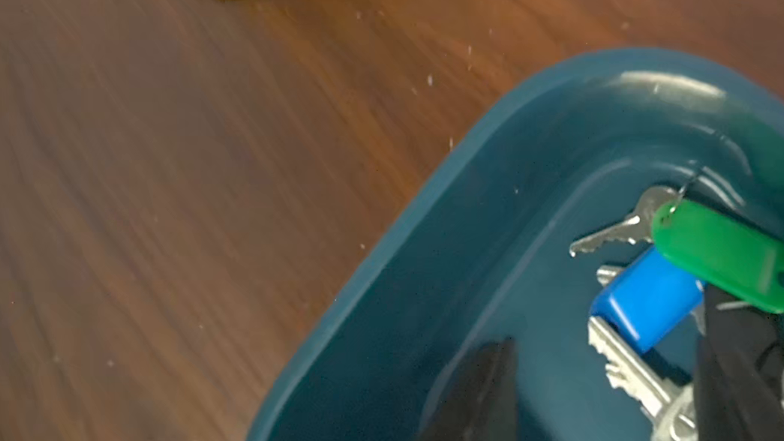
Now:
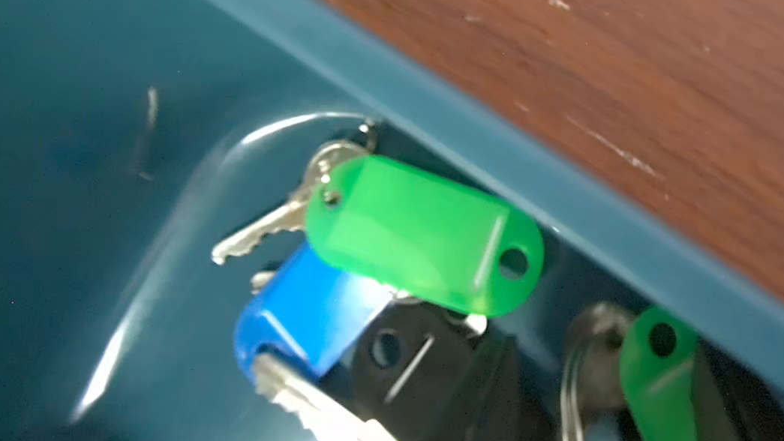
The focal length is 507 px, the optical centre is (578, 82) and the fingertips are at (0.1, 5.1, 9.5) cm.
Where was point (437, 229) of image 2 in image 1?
[734, 252]
